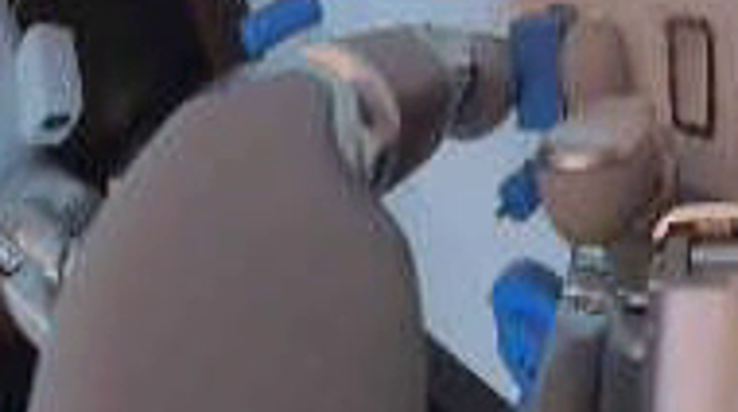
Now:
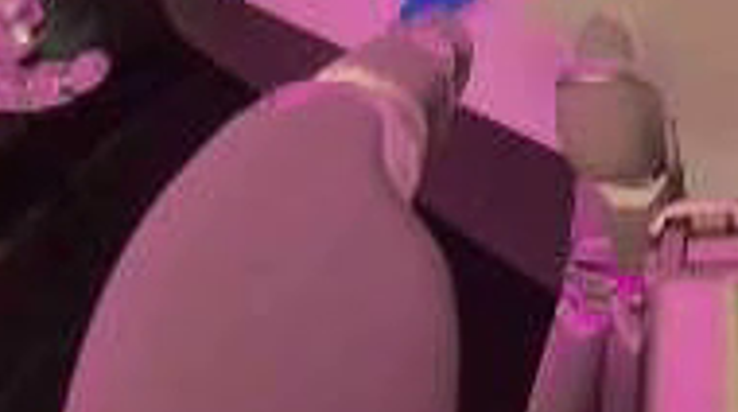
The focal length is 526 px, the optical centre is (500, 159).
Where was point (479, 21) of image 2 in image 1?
out of view
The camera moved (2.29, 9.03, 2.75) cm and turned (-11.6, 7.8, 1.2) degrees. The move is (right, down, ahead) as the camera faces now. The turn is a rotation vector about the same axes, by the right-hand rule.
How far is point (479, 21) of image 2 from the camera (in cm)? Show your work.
Match in image 1: out of view, so can't triangulate
Depth ≈ 21.6 cm
